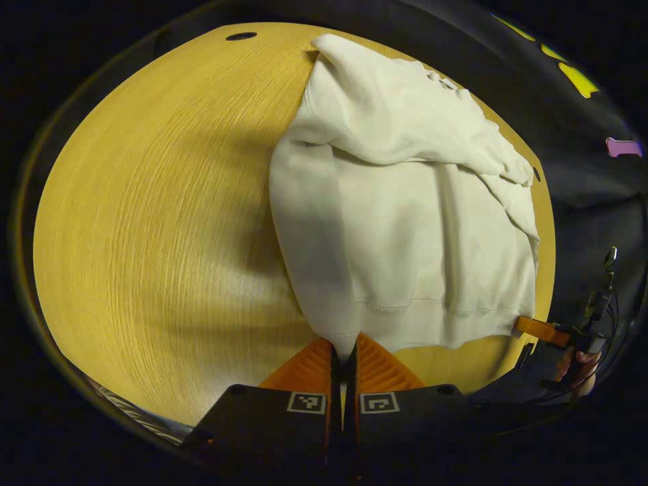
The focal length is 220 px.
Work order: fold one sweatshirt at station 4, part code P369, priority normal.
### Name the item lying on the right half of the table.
A white sweatshirt

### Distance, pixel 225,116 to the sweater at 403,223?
approximately 0.183 metres

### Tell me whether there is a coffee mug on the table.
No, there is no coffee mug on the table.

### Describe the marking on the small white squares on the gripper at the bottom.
They carry black, blocky patterns like printed fiducial tags.

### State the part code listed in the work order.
P369

